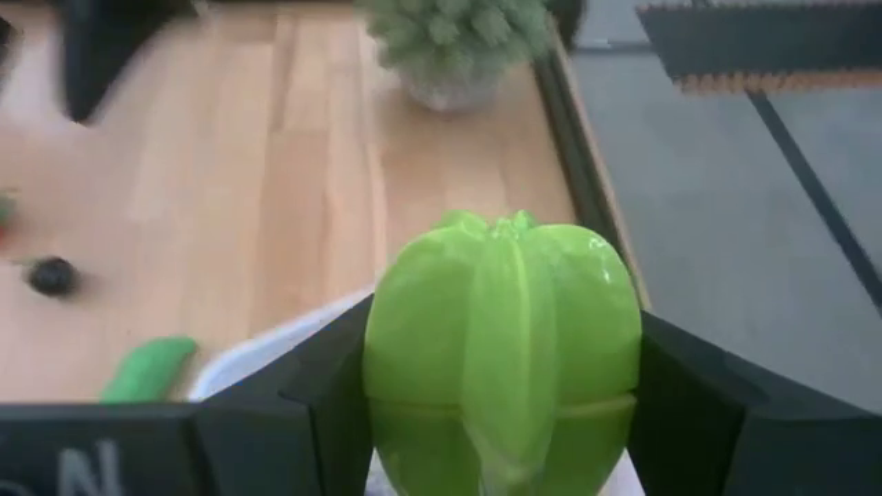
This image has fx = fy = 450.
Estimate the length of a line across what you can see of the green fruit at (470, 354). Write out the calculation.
Actual span ≈ 4.9 cm
Endpoints: (365, 354), (638, 354)
Span in pixels = 638 - 365 = 273 px
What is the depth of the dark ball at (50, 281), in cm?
28.8
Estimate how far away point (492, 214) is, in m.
0.346
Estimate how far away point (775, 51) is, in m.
1.765
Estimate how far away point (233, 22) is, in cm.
42.3
